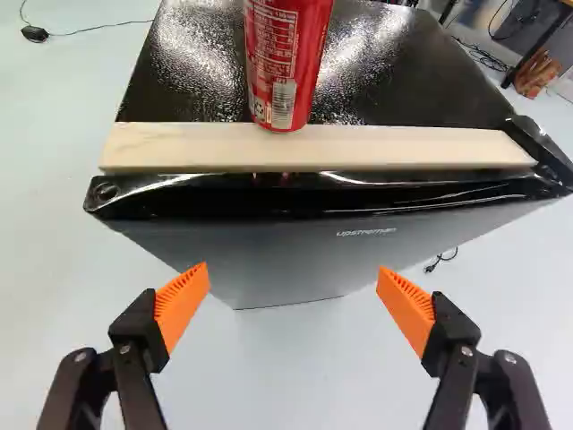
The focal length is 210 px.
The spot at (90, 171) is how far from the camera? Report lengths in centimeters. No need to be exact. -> 100cm.
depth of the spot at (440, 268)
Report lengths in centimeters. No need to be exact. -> About 108cm from the camera.
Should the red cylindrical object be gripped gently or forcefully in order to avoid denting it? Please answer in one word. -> Gently
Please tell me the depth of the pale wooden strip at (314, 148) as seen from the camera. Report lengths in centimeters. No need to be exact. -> The depth is 20cm.
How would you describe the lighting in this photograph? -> The scene is brightly lit, with glossy reflections on the black surface.
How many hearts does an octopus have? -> Three hearts
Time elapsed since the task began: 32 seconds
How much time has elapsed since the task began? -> 32 seconds
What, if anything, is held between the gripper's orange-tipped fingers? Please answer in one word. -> Nothing
